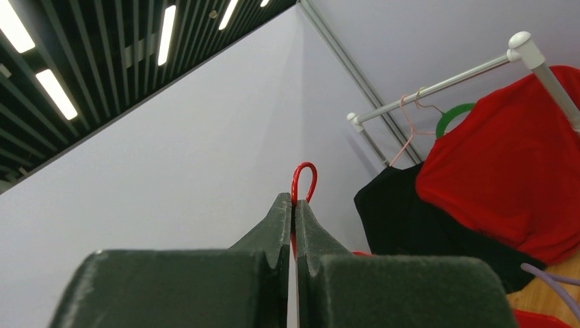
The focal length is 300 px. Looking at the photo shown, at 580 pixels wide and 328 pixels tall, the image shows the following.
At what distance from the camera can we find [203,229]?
722 millimetres

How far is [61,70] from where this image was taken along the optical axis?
92.27 inches

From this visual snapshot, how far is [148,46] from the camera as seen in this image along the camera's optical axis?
9.715 feet

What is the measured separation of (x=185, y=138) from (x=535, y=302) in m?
0.926

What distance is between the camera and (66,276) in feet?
1.911

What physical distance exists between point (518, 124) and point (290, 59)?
0.624 metres

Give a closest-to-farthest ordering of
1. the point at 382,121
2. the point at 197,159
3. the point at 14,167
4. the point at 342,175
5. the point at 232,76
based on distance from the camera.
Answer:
the point at 197,159
the point at 232,76
the point at 342,175
the point at 382,121
the point at 14,167

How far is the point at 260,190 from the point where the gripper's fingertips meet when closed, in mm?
666

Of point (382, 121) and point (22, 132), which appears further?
point (22, 132)

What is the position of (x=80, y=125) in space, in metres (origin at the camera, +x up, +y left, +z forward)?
(0.466, 2.401, 3.263)

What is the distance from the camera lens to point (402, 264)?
1.33 inches

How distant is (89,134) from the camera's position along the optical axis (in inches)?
139.74

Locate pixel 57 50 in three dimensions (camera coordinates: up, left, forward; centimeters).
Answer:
(85.4, 174.8, 214.1)

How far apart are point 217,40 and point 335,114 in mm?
3609

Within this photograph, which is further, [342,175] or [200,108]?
[342,175]

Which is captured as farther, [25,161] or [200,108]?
[25,161]

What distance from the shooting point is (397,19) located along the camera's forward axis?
78.8cm

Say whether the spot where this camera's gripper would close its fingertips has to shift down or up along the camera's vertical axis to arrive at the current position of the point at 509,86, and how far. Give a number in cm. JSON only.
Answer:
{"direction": "up", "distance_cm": 18.8}

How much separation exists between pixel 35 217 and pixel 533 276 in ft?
3.699

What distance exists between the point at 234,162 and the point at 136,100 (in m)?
3.584

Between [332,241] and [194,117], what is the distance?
2.398 feet

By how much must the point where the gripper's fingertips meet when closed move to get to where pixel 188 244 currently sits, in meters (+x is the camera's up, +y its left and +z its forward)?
(-0.166, 0.254, 0.552)

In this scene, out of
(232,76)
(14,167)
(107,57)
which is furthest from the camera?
(14,167)

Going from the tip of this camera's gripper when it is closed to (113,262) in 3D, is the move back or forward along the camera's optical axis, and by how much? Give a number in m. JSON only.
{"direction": "back", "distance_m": 0.116}

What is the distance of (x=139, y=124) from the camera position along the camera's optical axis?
27.16 inches

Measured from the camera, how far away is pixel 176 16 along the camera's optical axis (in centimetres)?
286.4

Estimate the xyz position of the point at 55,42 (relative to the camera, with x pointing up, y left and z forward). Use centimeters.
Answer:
(88.2, 170.1, 206.6)
